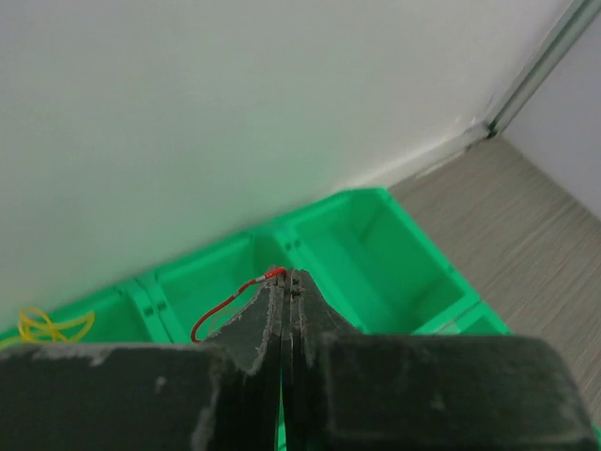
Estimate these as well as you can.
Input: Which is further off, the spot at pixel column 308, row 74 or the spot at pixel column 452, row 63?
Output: the spot at pixel column 452, row 63
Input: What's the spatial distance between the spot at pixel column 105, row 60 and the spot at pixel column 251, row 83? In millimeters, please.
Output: 99 mm
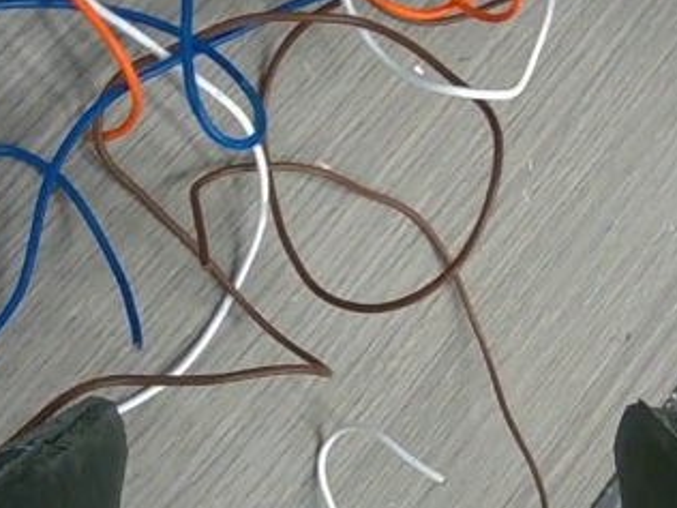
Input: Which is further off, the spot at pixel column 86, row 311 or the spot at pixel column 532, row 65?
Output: the spot at pixel column 532, row 65
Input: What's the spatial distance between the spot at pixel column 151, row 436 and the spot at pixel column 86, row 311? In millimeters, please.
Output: 35 mm
